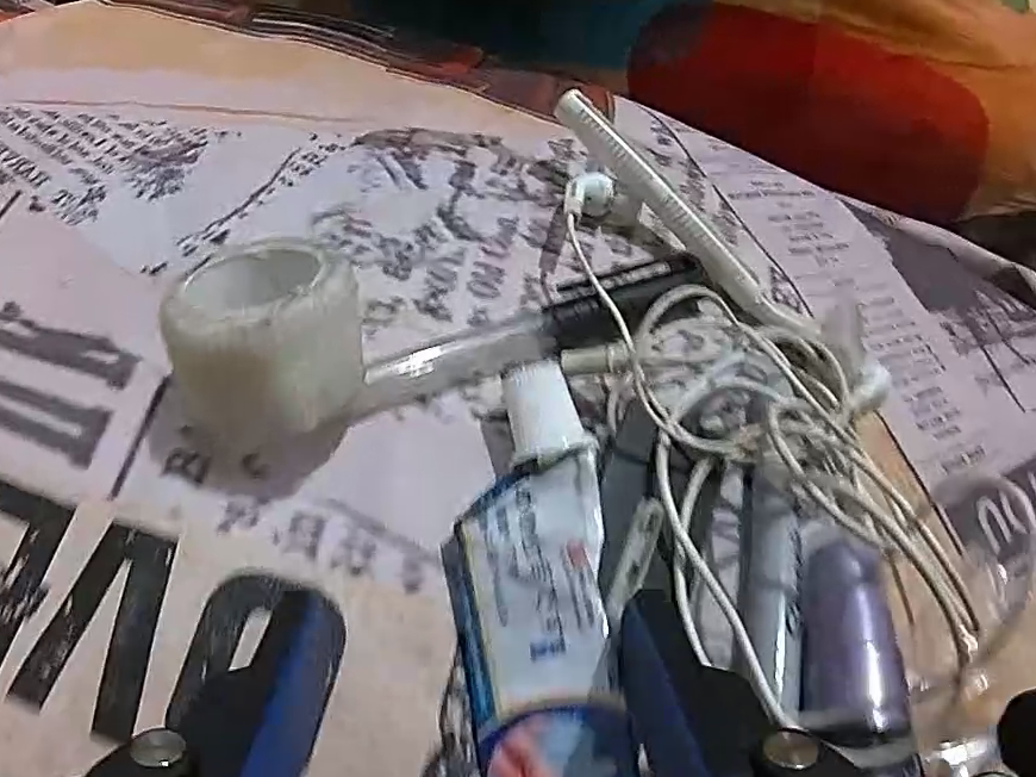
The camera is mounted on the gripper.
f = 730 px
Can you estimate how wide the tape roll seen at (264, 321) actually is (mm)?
approx. 37 millimetres
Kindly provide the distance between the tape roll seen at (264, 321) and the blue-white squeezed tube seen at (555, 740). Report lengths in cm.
approx. 8.8 centimetres
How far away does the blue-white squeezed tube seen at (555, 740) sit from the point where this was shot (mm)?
approx. 115 millimetres
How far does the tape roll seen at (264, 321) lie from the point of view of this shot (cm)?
approx. 12.3 centimetres
